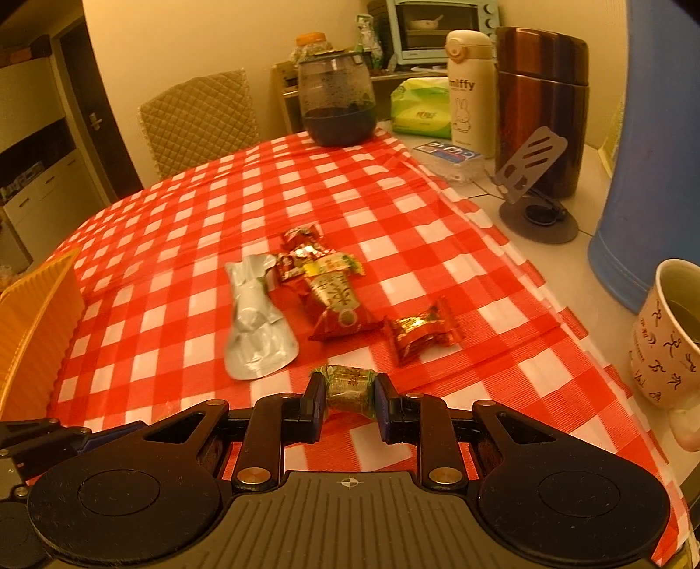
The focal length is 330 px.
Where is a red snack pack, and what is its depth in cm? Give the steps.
Pixel: (411, 335)
Edge pixels: (390, 345), (454, 317)
Size in pixels = sqrt((454 - 390)^2 + (345 - 317)^2) = 70 px
Actual size: about 4.6 cm
Depth = focal length * actual size / size in pixels = 330 * 4.6 / 70 = 21.7 cm
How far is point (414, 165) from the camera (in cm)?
38.1
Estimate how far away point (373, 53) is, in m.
0.971
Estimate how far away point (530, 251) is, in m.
0.262
